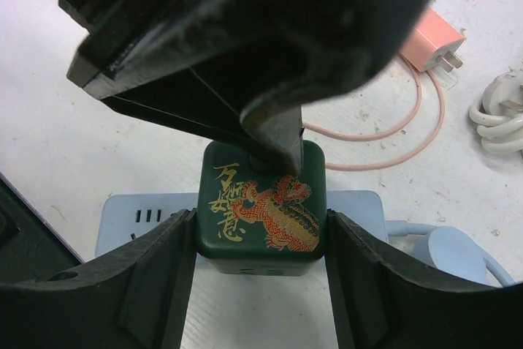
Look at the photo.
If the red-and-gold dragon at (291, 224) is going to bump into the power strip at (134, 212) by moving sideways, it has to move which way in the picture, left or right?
Left.
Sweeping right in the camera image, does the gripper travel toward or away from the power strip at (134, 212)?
Away from.
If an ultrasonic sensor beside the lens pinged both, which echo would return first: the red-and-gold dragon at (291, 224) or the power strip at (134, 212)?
The red-and-gold dragon.
